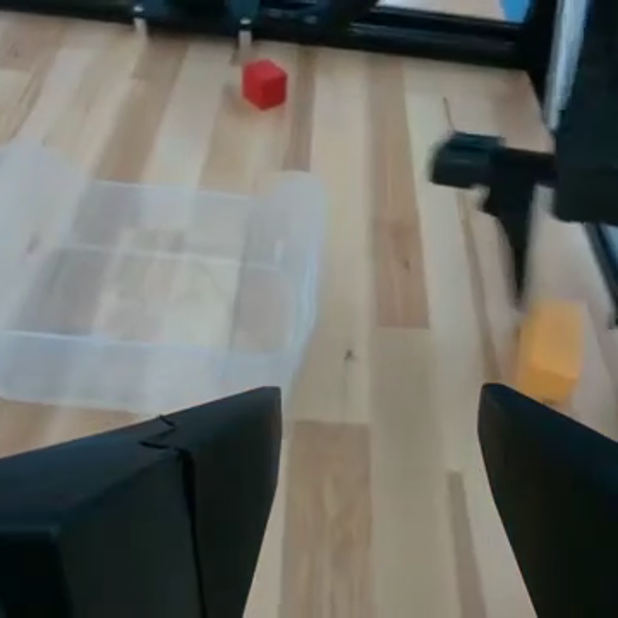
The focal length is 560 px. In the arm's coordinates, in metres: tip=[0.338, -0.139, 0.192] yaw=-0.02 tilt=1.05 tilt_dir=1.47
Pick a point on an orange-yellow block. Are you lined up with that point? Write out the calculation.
Orange-yellow block: pixel (550, 349)
Going straight down, the gripper lands: below the picture
Error right in the picture ≈ 0.152 m
Error up in the picture ≈ 0.149 m
Picture right, in the arm's axes = (cos(yaw), sin(yaw)) = (cos(-0.02), sin(-0.02)) = (1.000, -0.020)
Picture up, in the arm's axes = (-sin(yaw), cos(yaw)) = (0.020, 1.000)
Move = error right · picture right + error up · picture up = 0.152 · (1.000, -0.020) + 0.149 · (0.020, 1.000) = (0.155, 0.146) m
New position = tip + move = (0.338, -0.139) + (0.155, 0.146) = (0.493, 0.007) m
Distance to move = √(0.155² + 0.146²) = 0.213 m
Lined up (within 0.02 m)? 0.213 ≥ 0.02, so no
